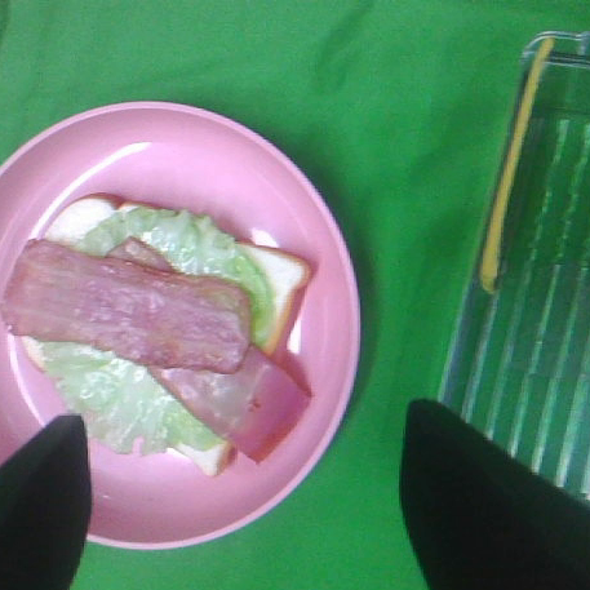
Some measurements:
Q1. In which horizontal direction in the image should the gripper be moved to increase its clearance from the bacon strip at 164,319? Format: JSON
A1. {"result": "right"}

Q2. Looking at the picture, is the pink plate at 173,155 down or up from the bacon strip at 164,319? Just say which. Format: JSON
A2. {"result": "up"}

Q3. Which sideways direction is away from the pink plate at 173,155 for the gripper, left or right? Format: JSON
A3. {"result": "right"}

